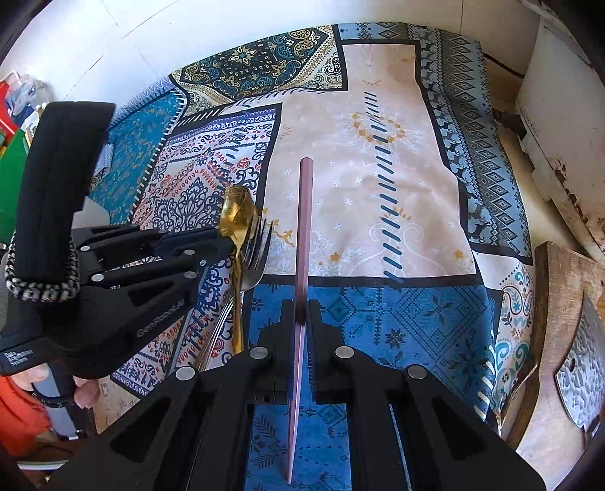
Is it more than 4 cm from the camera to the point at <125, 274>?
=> Yes
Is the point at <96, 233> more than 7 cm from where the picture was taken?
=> Yes
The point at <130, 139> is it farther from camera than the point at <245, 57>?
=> Yes
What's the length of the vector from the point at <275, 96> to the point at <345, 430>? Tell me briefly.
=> About 32.1 cm.
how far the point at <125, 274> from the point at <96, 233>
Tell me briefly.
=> Looks like 6.6 cm.
